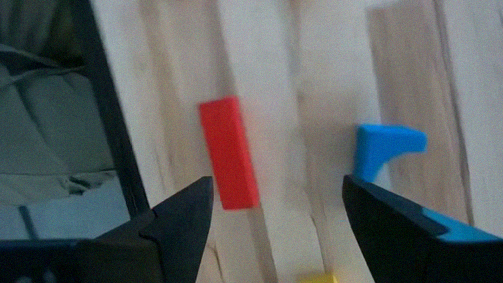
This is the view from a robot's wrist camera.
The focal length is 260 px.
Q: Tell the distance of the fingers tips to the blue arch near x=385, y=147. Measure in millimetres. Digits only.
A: 64
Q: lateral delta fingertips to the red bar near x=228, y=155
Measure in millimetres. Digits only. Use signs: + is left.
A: 30
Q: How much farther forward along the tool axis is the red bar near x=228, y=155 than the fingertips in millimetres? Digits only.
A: 65
